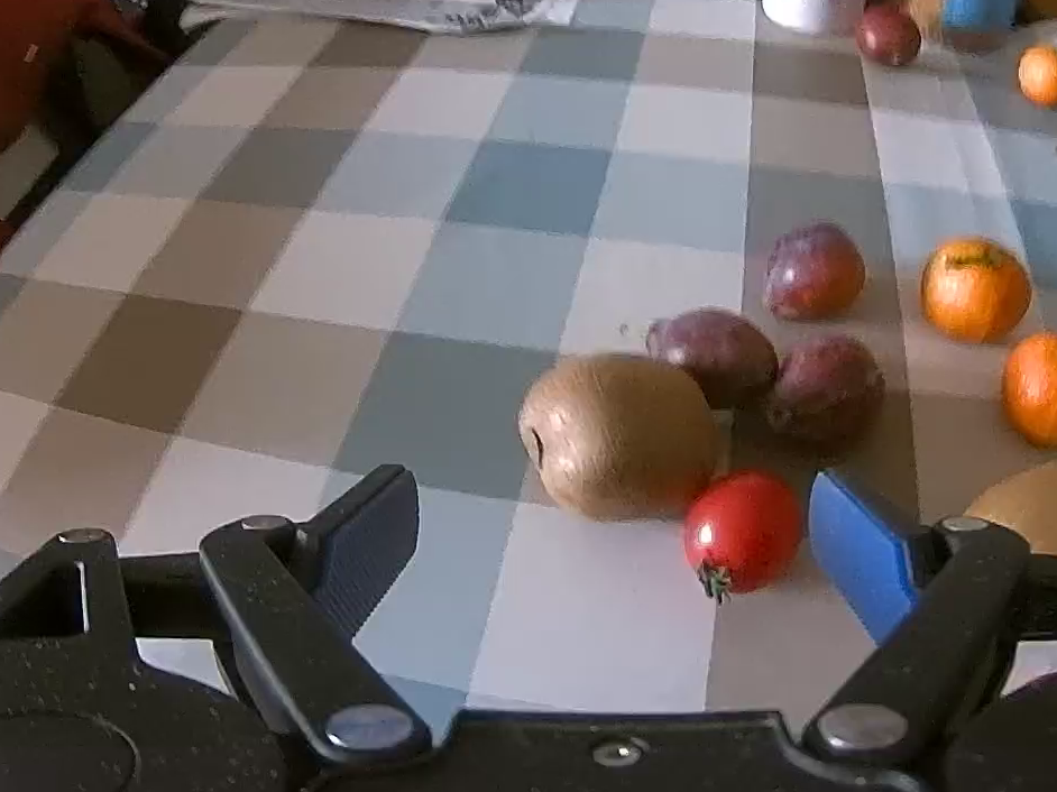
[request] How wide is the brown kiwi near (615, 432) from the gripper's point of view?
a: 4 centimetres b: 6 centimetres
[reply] b
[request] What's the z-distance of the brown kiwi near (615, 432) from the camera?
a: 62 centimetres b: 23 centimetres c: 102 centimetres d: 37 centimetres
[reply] b
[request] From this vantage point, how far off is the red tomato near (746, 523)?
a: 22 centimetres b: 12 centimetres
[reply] a
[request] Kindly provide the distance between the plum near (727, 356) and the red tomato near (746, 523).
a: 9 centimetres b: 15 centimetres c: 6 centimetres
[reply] c
